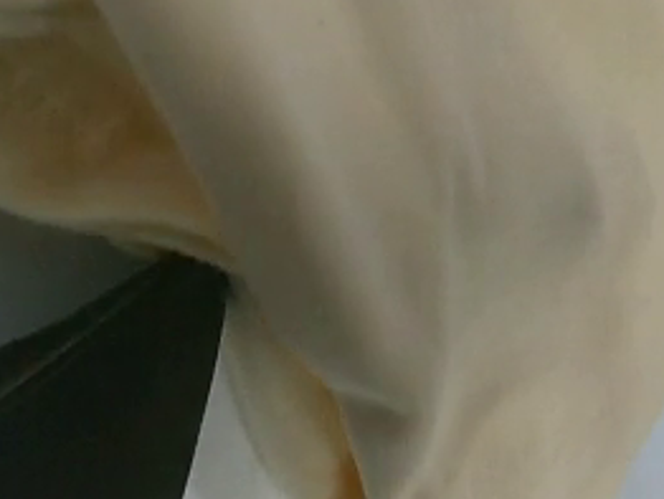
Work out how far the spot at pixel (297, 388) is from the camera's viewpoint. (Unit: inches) 6.5
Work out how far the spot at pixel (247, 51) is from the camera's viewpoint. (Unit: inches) 3.9
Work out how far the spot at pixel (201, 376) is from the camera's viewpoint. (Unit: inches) 5.9
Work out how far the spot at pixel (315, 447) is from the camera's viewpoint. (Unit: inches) 6.8
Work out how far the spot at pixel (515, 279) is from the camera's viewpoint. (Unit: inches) 5.5
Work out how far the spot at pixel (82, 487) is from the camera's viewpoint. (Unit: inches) 4.4
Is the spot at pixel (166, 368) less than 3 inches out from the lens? No
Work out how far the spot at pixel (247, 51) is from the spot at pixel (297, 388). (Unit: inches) 3.1
